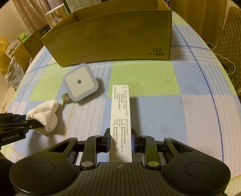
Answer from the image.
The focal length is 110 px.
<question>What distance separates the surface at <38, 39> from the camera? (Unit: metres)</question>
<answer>Approx. 0.906 m.</answer>
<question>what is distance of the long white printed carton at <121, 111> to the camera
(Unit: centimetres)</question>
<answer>Approx. 13.6 cm.</answer>
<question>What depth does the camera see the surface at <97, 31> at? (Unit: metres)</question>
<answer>Approx. 0.201 m.</answer>
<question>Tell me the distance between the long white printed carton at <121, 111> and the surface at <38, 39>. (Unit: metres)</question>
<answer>Approx. 1.460 m.</answer>
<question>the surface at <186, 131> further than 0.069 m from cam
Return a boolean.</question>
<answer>True</answer>
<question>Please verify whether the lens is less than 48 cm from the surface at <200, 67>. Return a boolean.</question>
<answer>True</answer>
